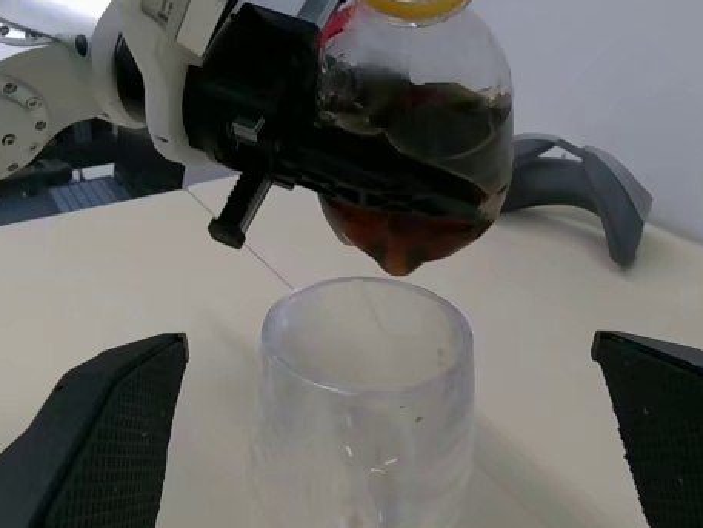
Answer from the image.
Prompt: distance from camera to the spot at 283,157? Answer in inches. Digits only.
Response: 8.5

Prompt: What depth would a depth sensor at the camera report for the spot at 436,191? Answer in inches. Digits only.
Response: 8.2

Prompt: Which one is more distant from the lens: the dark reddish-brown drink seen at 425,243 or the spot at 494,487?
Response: spot at 494,487

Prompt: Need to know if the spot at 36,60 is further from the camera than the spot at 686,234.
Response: no

